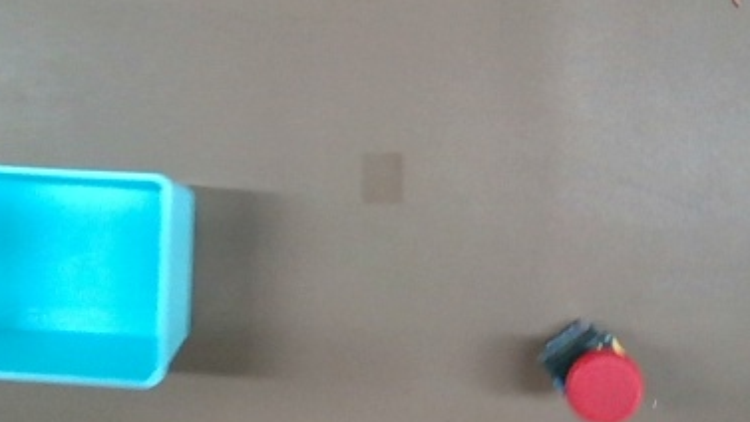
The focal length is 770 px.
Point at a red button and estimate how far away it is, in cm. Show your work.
Position in the image: (605, 381)
Edge pixels: (570, 372), (639, 403)
Span in the image = √((639 - 570)² + (403 - 372)²) = 76 px
Actual span ≈ 3.9 cm
Depth = focal length · actual span / span in the image = 770 · 3.9 / 76 = 39.5 cm
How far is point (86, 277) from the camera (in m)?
0.456
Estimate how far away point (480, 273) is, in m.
0.455
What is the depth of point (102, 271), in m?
0.456
